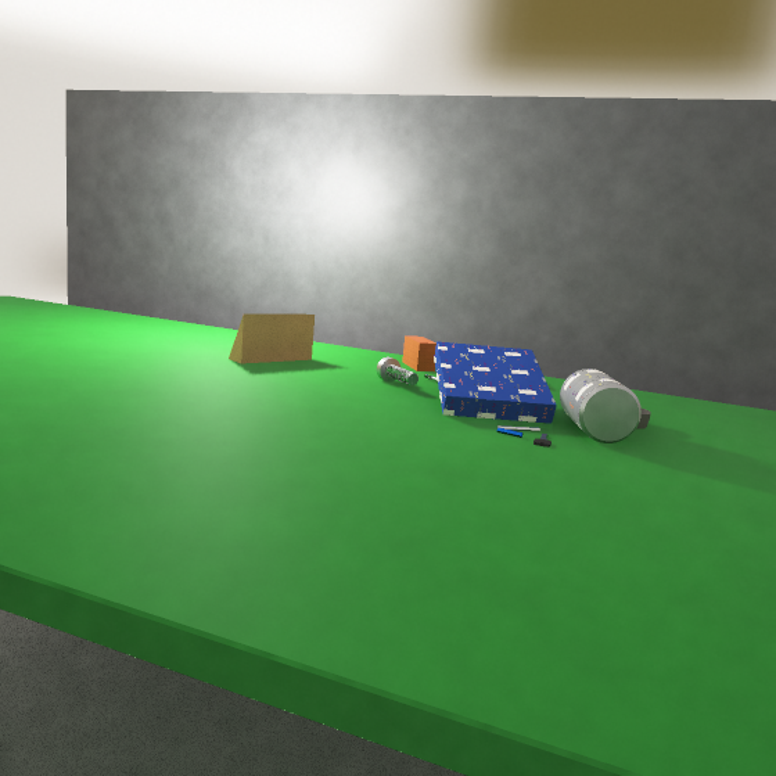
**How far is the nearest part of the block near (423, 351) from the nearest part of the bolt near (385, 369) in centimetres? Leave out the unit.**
11

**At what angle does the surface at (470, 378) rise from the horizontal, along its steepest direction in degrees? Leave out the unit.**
18

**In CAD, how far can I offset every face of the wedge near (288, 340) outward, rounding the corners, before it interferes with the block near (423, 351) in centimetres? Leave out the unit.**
17

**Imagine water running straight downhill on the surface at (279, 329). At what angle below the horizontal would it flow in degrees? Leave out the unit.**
90

